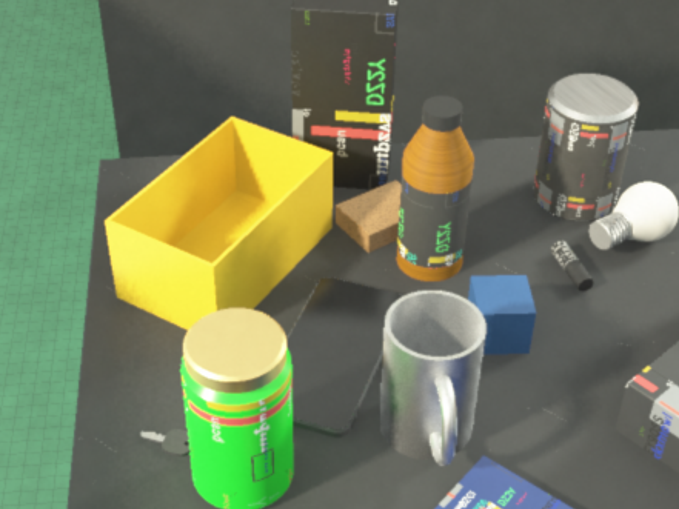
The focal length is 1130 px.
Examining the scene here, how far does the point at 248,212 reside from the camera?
1000 millimetres

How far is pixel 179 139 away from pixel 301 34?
447 mm

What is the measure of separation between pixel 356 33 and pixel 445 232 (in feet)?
0.592

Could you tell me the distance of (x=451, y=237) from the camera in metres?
0.912

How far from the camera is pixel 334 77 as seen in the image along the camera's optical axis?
959 millimetres

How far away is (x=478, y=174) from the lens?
1053 millimetres

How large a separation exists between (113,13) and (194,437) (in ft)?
2.154

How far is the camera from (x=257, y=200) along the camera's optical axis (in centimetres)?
101.4

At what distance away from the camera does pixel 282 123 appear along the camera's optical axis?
135.3 cm

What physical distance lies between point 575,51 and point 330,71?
1.567 feet

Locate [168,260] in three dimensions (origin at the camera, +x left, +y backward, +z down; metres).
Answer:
(0.129, -0.852, 0.005)

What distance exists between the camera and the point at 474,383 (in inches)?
30.21

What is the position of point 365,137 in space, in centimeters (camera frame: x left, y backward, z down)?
(-2.3, -99.5, -10.3)

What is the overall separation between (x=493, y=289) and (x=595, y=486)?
16.8 cm

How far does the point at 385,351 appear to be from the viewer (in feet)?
2.500

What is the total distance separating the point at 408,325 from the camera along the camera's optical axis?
2.605 ft

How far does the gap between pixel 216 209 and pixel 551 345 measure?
1.044ft

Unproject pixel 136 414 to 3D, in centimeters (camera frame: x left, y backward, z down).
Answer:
(14.8, -82.3, 11.7)
